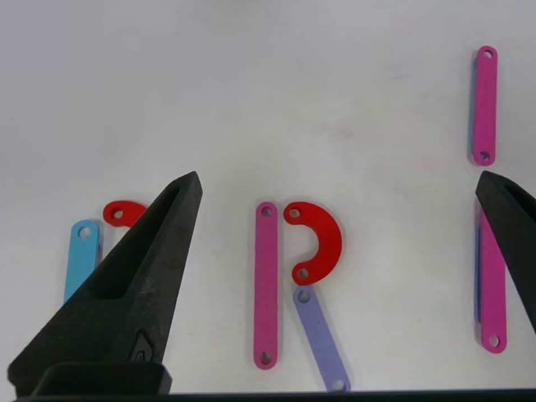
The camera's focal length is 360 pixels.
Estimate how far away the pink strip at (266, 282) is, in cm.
27.8
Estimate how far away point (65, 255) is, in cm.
28.4
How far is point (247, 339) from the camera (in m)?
0.276
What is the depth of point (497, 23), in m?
0.395
